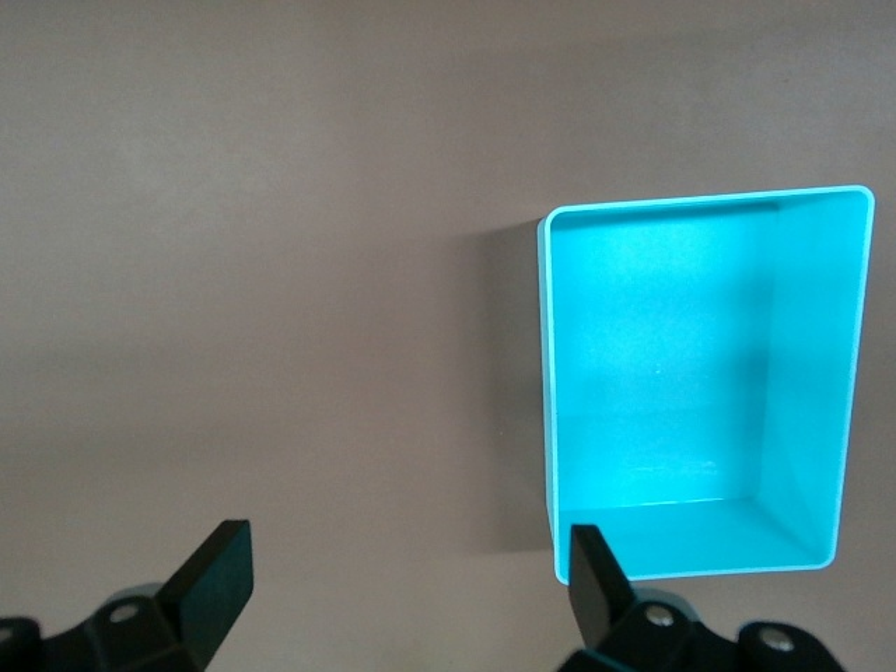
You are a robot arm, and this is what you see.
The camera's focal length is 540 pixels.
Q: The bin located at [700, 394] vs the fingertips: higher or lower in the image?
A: higher
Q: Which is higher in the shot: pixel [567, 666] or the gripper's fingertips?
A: the gripper's fingertips
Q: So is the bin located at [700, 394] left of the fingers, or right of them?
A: right
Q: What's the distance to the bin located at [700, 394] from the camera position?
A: 0.532 m
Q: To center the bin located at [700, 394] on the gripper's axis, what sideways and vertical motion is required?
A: 0.260 m to the right; 0.038 m down
